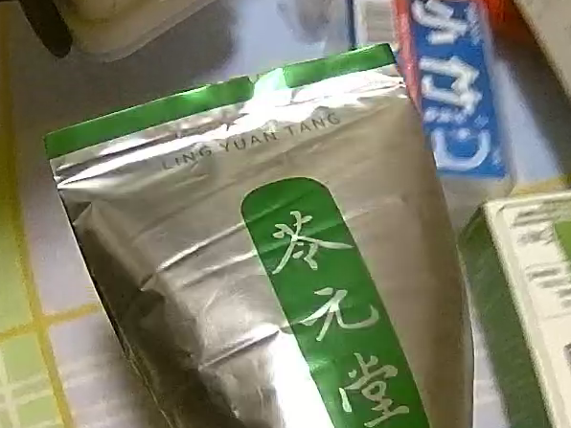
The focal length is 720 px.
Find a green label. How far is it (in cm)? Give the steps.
Location: (296, 311)
Endpoints: (298, 345), (385, 306)
Size in pixels = sqrt((385 - 298)^2 + (345 - 306)^2) = 95 px
True size: about 1.4 cm
Distance from the camera = focal length * true size / size in pixels = 720 * 1.4 / 95 = 10.6 cm
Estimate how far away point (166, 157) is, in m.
0.105
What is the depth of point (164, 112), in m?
0.106
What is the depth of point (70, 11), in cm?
17.3
